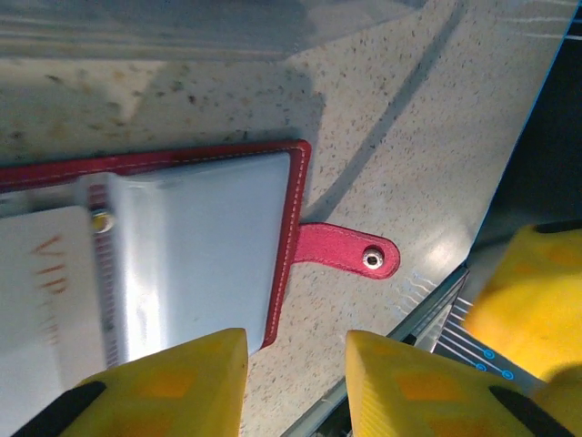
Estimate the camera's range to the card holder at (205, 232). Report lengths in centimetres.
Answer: 11.1 cm
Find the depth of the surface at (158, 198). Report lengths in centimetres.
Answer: 9.2 cm
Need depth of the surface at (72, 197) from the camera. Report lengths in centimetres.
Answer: 7.9 cm
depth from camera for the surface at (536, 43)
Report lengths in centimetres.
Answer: 34.0 cm
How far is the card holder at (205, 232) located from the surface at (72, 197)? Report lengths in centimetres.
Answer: 4.0 cm
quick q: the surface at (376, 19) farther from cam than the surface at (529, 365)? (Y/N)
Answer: Y
